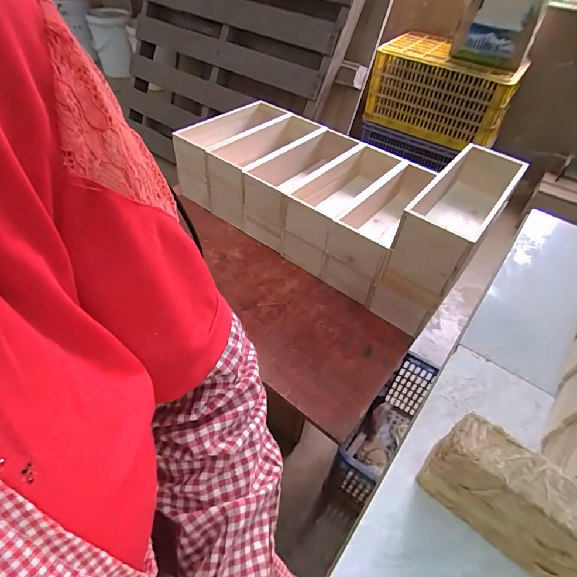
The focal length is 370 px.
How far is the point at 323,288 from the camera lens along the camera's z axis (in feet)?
2.874

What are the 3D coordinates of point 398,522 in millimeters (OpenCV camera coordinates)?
(102, 217, 345)

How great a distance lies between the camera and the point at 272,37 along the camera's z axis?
161.7 cm

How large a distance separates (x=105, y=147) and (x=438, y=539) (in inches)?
15.76

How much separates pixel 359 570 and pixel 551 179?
199.5 cm

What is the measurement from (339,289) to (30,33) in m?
0.770

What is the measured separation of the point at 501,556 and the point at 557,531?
0.298 ft

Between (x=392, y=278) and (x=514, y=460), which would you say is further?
(x=392, y=278)

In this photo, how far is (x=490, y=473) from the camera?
0.930 ft

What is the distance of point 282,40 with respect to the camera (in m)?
1.640

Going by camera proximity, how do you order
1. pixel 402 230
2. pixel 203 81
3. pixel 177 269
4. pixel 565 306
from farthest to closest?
pixel 203 81 > pixel 402 230 > pixel 565 306 > pixel 177 269

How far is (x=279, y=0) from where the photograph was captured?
1.499 m

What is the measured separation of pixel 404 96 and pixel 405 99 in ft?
0.053

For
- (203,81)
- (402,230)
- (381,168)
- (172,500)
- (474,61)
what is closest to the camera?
(172,500)

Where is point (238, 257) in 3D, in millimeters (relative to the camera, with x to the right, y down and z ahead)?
(-125, -77, 930)

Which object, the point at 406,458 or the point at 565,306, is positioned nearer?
the point at 406,458

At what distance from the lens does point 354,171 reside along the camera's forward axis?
1.014 m

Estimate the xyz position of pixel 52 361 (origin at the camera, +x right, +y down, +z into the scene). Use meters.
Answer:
(-0.096, 0.030, 0.151)

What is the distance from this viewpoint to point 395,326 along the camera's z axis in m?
0.804

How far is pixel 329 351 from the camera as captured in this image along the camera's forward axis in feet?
2.493

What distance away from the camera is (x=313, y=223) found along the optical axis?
0.793 m

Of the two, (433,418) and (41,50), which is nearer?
(41,50)

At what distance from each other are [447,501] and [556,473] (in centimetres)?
10.1
